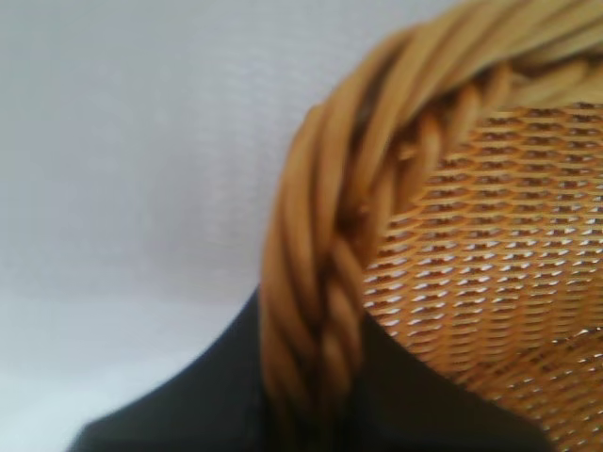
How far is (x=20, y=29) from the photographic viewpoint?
0.529 ft

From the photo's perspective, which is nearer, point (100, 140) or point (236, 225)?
point (100, 140)

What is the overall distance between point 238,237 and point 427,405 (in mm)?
162

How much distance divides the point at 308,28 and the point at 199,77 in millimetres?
48

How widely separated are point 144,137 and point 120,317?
0.264ft

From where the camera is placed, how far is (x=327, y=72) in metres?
0.205

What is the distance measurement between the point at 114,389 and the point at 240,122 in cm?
13.5

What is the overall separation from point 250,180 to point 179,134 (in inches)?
1.40

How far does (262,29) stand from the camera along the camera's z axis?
0.621 ft

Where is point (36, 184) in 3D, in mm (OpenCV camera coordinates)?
(-99, -11, 180)

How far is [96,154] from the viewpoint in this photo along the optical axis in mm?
184

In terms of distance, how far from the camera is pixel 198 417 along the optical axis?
61 mm

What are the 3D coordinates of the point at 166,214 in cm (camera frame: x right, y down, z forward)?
(-5.9, 0.0, 20.2)

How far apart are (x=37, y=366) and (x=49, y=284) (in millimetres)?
39

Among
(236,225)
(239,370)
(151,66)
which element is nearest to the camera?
(239,370)

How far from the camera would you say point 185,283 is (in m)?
0.217

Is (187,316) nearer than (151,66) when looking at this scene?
No

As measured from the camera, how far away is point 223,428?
5.7 centimetres

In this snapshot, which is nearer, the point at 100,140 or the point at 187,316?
the point at 100,140

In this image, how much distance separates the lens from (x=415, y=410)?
6.2 centimetres

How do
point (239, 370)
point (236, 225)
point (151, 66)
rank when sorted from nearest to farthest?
1. point (239, 370)
2. point (151, 66)
3. point (236, 225)

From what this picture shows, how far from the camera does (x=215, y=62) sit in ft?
0.615

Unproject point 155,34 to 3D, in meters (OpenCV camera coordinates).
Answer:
(-0.055, -0.065, 0.176)
